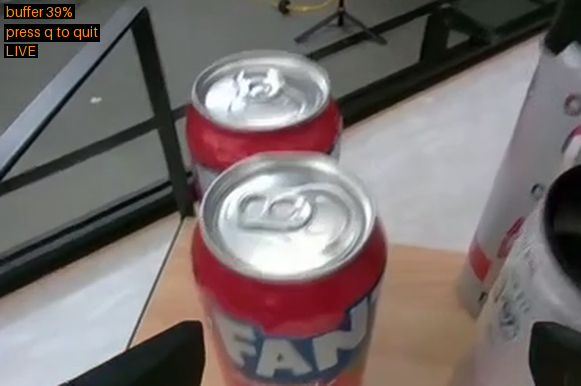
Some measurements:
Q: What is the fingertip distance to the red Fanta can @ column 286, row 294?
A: 1.6 inches
